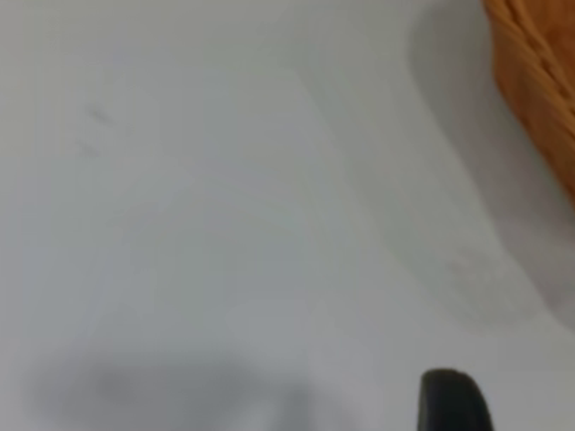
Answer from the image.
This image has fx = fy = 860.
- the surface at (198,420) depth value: 39.8cm
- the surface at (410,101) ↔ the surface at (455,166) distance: 4.1cm
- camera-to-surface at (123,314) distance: 40.6cm
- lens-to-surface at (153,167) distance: 42.4cm
